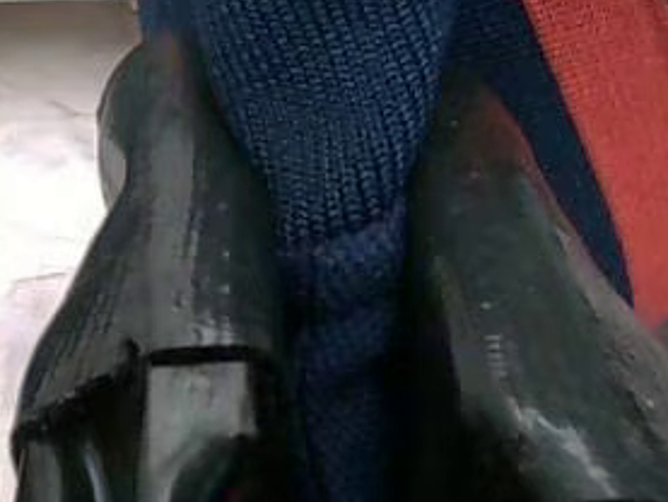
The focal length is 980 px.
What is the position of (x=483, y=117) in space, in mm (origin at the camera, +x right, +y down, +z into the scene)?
(11, -10, 77)

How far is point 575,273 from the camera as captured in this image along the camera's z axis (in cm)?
6.6

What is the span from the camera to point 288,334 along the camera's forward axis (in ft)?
0.23

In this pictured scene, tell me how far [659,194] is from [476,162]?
54 millimetres

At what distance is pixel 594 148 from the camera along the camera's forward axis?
11.0 cm

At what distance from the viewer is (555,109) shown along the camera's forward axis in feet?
0.34

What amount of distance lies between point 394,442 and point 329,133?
0.86 inches

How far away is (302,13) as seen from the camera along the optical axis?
0.223 feet

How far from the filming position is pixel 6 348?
1.08 meters

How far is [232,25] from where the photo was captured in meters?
0.07

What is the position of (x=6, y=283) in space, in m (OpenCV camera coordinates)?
(-0.394, 0.040, 1.148)

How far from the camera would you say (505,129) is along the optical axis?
77mm

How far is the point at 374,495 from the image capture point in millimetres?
71

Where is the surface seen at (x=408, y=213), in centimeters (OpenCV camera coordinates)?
(0.5, -0.3, 7.1)
